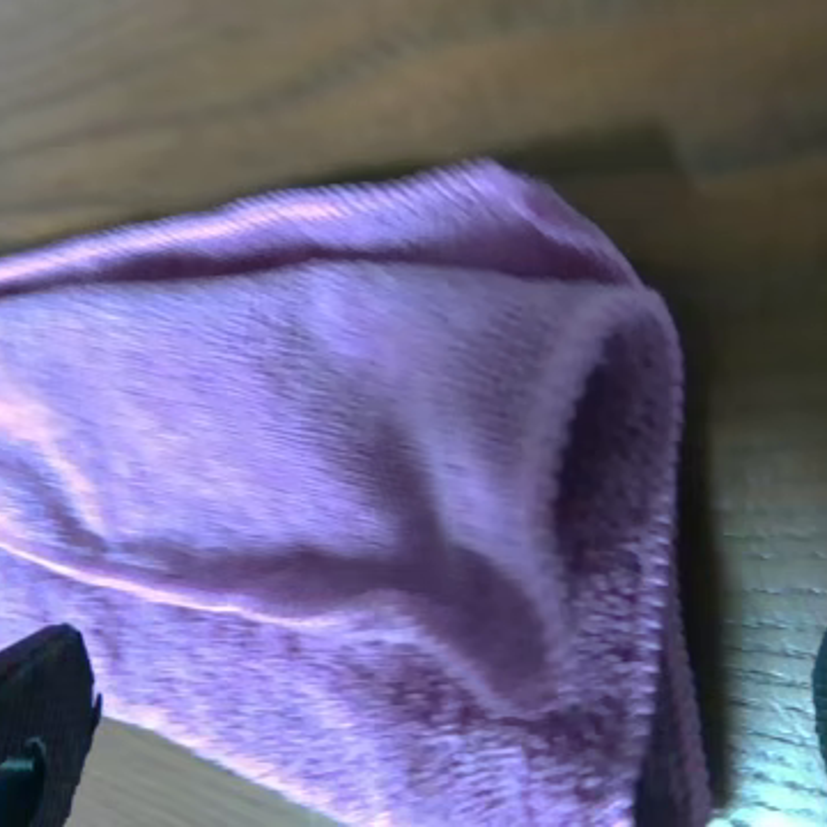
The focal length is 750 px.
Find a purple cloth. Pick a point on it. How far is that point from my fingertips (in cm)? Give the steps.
Where the fingertips would meet: at (439, 683), depth: about 9.5 cm
Purple cloth: at (281, 423), depth: about 14.4 cm
Ahead = object depth - fingertip depth = 14.4 - 9.5 = 4.9 cm
Right of the fingertips: about -3.1 cm
Down from the fingertips: about -3.2 cm
Total distance = sqrt(ahead^2 + right^2 + down^2) = sqrt(4.9^2 + (-3.1)^2 + (-3.2)^2) = 6.6 cm
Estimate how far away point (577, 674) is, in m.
0.115
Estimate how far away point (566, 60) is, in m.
0.119
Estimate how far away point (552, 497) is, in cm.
11.5
